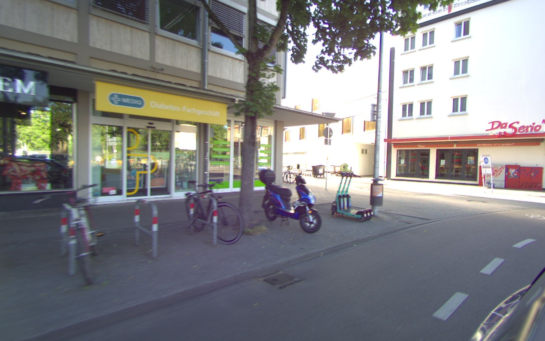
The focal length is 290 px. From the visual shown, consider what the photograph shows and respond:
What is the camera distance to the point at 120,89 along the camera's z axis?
676 cm

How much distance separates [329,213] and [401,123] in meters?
20.9

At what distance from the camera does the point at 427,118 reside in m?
24.3

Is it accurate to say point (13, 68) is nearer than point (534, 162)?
Yes

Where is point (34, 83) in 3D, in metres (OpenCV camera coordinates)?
(-4.78, -1.68, 5.72)

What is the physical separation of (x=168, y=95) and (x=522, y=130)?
23.3 m

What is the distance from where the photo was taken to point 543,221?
7647mm

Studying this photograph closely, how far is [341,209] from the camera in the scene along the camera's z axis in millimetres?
7918

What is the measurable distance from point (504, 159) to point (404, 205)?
16.3 m

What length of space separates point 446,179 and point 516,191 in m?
6.71

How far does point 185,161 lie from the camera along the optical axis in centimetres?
1046

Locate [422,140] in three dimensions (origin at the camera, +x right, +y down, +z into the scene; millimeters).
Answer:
(12544, -2474, 24637)

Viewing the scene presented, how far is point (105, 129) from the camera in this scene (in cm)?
1247

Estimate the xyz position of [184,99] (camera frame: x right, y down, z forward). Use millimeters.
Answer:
(-2403, -1868, 7882)

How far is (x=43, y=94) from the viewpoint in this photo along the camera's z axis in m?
5.83

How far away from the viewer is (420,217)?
811cm

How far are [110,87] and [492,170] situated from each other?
2421cm

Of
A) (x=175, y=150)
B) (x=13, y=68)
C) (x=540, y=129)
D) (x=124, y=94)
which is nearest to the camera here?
(x=13, y=68)

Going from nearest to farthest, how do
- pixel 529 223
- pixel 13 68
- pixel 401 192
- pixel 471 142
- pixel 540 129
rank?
1. pixel 13 68
2. pixel 529 223
3. pixel 401 192
4. pixel 540 129
5. pixel 471 142

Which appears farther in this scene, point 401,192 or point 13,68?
point 401,192

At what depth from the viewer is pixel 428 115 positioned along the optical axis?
24307 millimetres

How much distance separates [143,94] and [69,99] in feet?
6.91

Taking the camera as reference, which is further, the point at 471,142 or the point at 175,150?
the point at 471,142
